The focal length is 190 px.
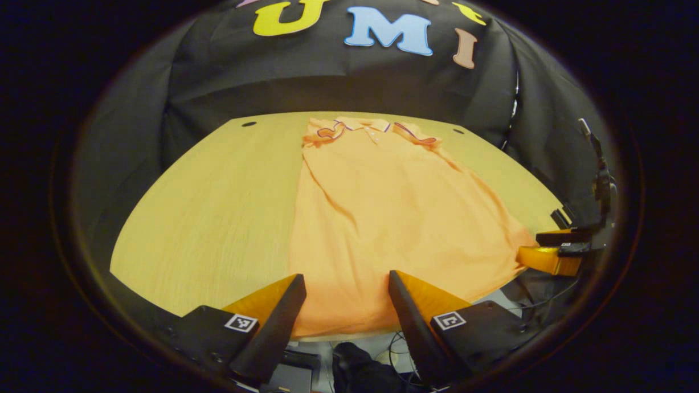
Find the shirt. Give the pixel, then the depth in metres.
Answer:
(380, 216), 0.228 metres

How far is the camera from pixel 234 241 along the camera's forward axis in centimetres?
17.8

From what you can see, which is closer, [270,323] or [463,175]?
[270,323]

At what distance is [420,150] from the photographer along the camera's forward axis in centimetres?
41.1

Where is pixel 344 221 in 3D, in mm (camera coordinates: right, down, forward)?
(-6, 35, 217)

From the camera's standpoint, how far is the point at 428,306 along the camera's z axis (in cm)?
8.1

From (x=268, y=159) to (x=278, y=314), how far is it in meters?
0.326

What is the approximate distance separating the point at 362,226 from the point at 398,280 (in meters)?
0.096

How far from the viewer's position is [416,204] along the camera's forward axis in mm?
247

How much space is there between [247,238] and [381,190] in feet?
0.656

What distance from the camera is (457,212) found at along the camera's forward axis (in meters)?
0.235

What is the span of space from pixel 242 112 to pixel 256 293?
857 mm

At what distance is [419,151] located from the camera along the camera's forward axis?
15.84 inches

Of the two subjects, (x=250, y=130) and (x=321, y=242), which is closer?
(x=321, y=242)

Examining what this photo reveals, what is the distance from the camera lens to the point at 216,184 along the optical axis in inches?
10.11

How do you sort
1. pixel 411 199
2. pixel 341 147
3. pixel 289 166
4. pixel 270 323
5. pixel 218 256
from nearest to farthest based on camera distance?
pixel 270 323 → pixel 218 256 → pixel 411 199 → pixel 289 166 → pixel 341 147

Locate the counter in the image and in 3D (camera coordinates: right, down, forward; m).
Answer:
[209,216], at (-0.197, 0.031, 0.201)

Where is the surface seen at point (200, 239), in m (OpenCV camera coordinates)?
(-0.189, 0.061, 0.169)

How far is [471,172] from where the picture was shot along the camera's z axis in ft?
1.087
